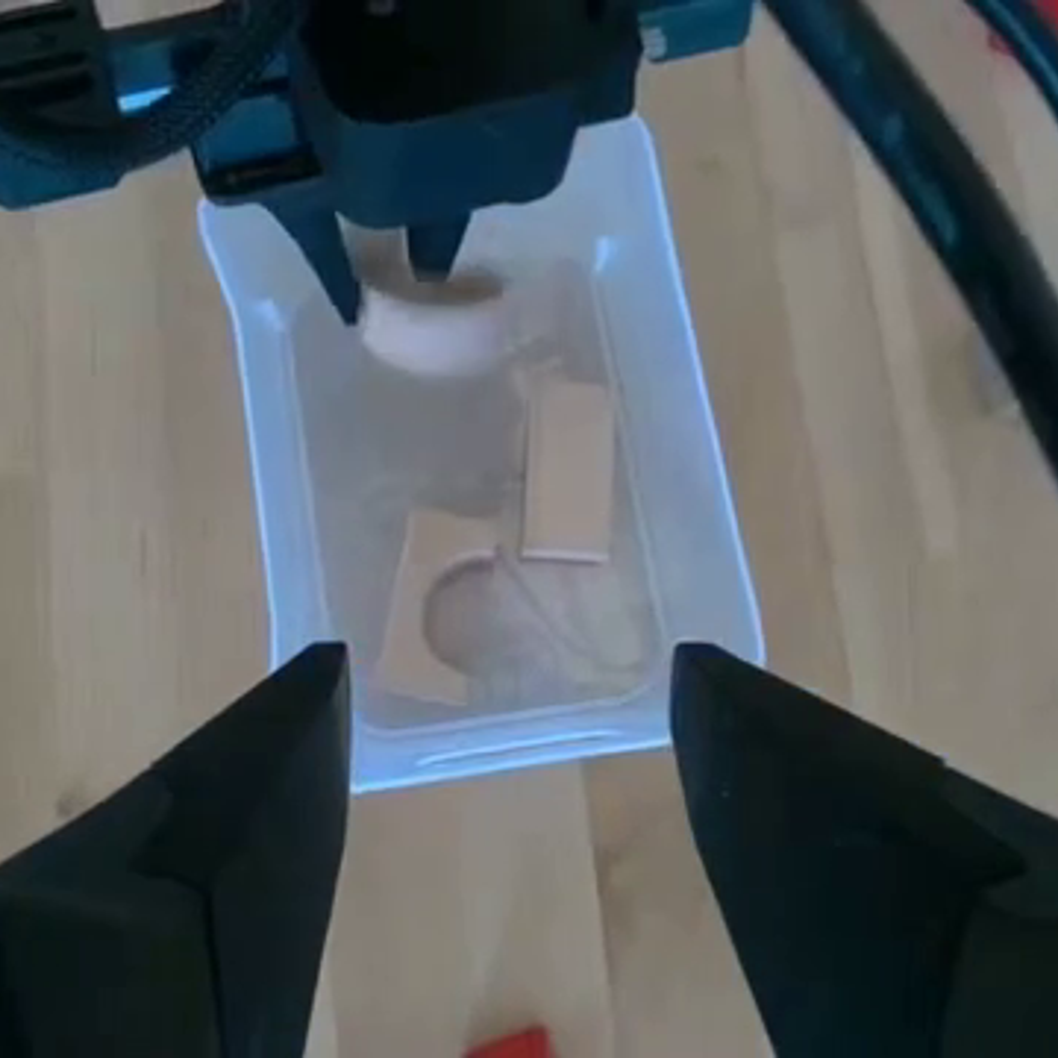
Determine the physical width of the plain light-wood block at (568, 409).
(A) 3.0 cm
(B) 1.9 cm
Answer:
A
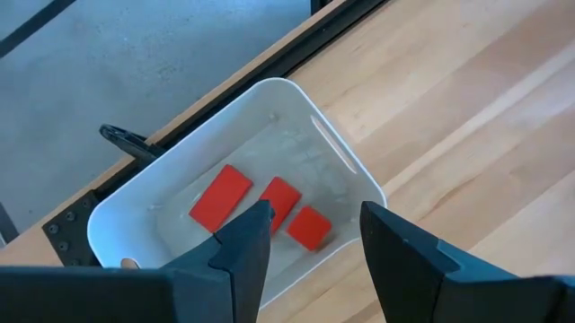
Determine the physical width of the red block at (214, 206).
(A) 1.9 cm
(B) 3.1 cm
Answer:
B
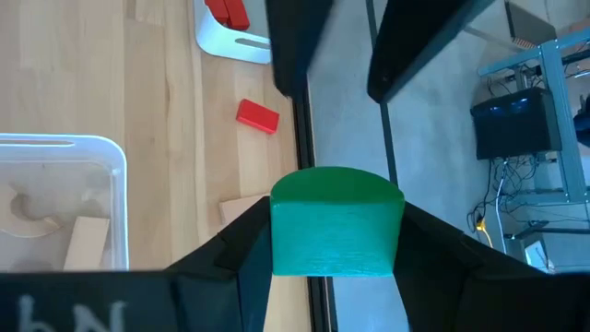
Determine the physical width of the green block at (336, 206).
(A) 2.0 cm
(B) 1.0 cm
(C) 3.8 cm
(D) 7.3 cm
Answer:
C
